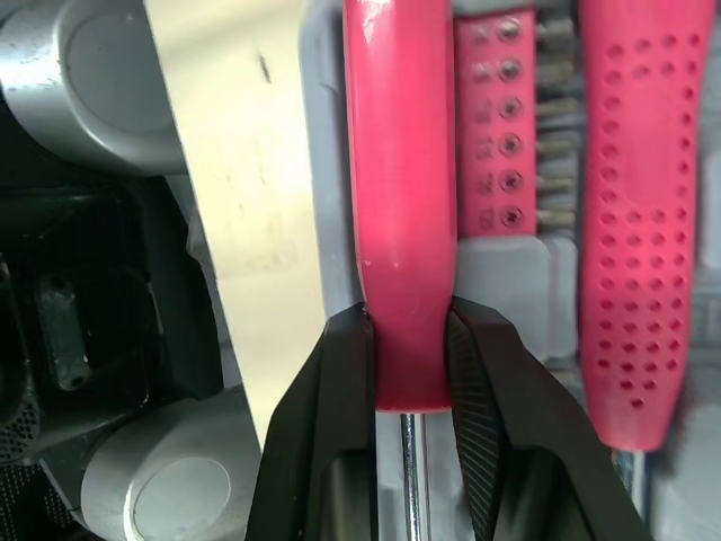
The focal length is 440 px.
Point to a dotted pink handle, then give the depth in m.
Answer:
(635,227), 0.094 m

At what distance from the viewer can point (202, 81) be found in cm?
12.9

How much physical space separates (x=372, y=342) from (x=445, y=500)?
62 mm

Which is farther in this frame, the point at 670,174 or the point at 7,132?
the point at 7,132

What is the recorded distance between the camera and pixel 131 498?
0.22 meters

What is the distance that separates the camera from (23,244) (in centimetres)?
18.8

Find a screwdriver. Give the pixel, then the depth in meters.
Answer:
(401,192), 0.080 meters

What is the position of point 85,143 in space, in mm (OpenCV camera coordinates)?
(-136, -65, 212)

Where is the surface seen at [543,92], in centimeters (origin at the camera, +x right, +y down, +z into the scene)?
(4.0, -4.1, 9.8)

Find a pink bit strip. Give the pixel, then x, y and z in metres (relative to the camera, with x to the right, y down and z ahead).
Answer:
(495,123), at (0.029, -0.034, 0.097)

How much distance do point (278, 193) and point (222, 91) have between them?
1.33 inches

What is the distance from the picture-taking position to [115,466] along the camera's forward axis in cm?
22.3

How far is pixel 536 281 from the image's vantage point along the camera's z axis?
102mm

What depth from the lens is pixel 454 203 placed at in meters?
0.09

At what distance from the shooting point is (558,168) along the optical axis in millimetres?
100

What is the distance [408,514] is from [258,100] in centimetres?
12.0

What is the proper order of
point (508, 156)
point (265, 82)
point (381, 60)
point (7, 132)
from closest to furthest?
point (381, 60) → point (508, 156) → point (265, 82) → point (7, 132)

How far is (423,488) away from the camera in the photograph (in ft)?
0.35

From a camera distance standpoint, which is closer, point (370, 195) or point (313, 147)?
point (370, 195)

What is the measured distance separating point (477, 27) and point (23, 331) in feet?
0.68
